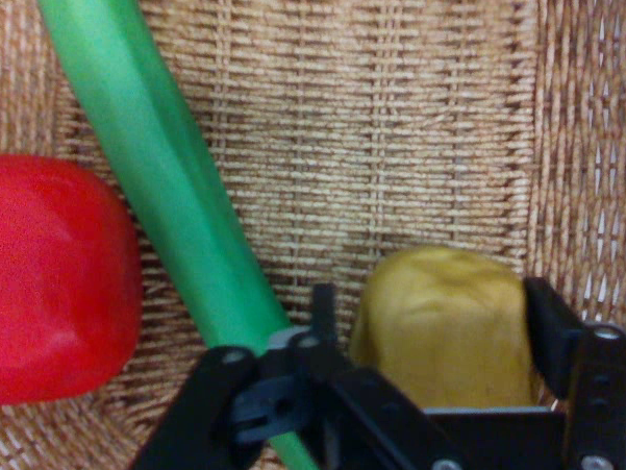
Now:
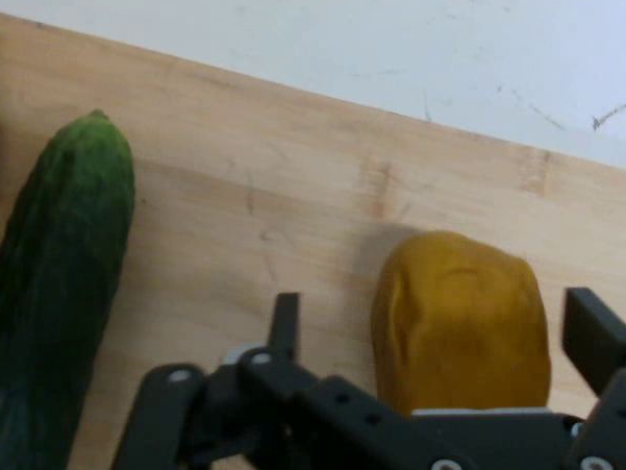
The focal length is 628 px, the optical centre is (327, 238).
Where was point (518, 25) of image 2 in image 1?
out of view
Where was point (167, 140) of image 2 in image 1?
out of view
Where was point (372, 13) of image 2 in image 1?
out of view
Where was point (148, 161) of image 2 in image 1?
out of view
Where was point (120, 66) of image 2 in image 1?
out of view
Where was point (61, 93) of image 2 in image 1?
out of view
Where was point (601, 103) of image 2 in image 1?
out of view
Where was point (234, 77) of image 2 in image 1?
out of view
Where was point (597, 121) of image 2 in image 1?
out of view
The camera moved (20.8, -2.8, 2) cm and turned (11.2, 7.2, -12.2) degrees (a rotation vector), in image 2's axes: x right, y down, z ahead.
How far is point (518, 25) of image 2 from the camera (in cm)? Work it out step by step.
In image 1: out of view, so can't triangulate
Depth ≈ 28.6 cm
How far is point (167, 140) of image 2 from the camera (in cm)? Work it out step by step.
In image 1: out of view, so can't triangulate
Depth ≈ 24.7 cm
